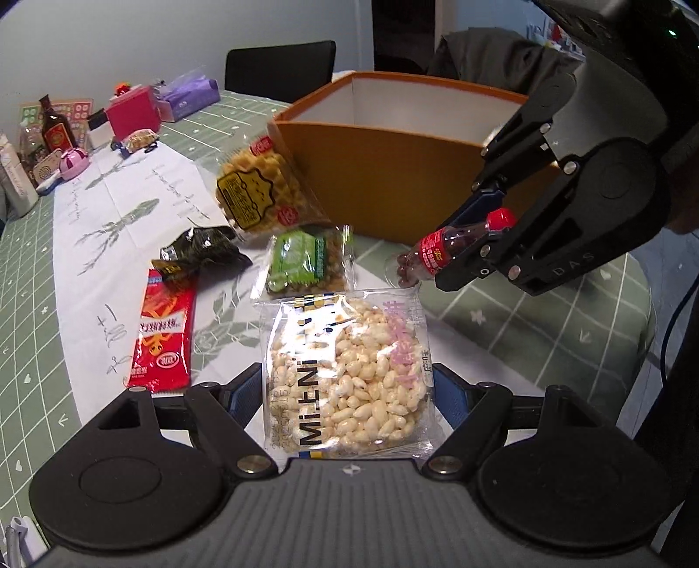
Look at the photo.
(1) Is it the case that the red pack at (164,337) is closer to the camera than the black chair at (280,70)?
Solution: Yes
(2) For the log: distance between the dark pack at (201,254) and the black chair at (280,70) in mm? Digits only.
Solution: 703
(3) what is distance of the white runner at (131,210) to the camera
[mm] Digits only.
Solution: 399
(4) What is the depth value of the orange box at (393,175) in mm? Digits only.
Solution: 256
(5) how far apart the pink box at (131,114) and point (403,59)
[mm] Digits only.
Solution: 3224
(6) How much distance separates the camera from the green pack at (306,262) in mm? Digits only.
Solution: 269
